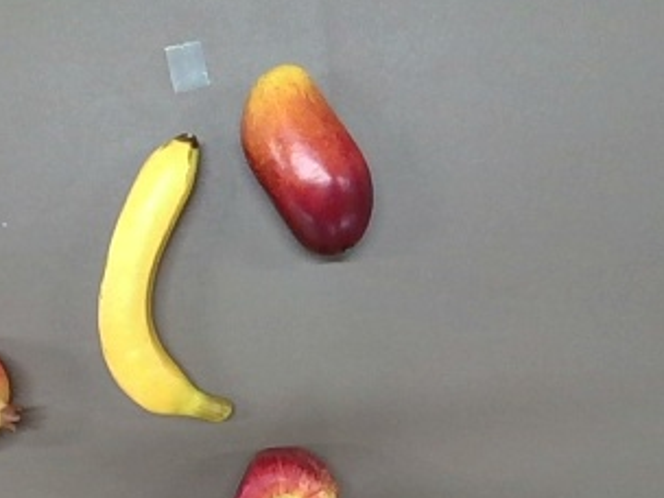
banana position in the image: (138, 280)
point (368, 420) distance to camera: 0.585 m
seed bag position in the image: not in frame
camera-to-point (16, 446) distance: 0.569 m
